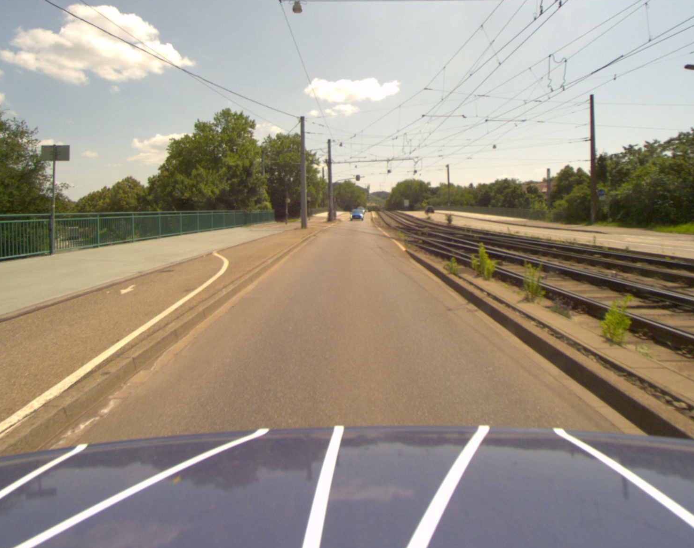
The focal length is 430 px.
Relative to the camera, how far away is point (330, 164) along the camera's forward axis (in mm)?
53821

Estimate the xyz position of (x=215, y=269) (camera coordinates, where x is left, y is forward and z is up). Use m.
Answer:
(3.55, 11.52, 0.17)

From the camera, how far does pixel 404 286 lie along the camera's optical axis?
361 inches

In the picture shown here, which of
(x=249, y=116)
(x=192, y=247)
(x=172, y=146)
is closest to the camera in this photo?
(x=192, y=247)

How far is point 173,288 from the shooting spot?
8.85 metres

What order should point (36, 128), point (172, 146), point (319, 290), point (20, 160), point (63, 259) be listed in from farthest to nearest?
point (172, 146) → point (36, 128) → point (20, 160) → point (63, 259) → point (319, 290)

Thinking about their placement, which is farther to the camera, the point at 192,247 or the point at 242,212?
the point at 242,212

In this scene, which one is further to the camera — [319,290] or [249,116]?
[249,116]

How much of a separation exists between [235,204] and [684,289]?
31.3 meters

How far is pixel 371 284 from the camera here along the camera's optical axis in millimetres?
9340

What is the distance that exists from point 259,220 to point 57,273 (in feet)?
95.7

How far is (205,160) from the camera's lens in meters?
50.7

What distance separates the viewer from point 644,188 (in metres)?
33.7

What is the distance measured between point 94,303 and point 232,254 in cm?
749

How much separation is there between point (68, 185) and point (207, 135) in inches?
672

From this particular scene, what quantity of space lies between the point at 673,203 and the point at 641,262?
93.5 feet

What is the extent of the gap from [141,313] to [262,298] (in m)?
2.19

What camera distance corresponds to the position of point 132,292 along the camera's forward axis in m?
8.60

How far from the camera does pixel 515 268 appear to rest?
11529 mm

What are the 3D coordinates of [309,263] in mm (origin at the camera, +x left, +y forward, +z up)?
(1166, 13061, 362)

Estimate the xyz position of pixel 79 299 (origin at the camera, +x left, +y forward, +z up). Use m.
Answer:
(5.10, 8.20, -0.46)

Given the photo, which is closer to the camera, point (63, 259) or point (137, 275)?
point (137, 275)

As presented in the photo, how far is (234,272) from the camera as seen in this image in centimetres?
1059
